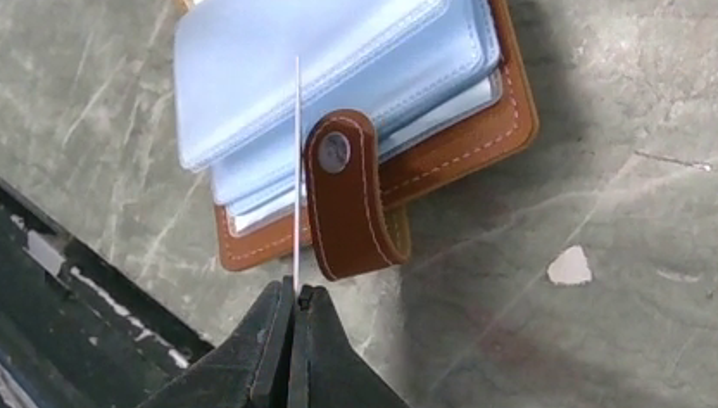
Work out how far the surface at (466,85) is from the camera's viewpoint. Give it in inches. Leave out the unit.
6.2

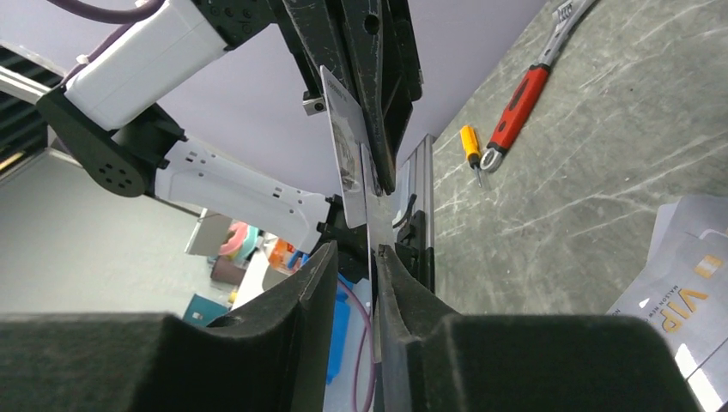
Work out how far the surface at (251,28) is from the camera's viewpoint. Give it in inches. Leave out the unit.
10.9

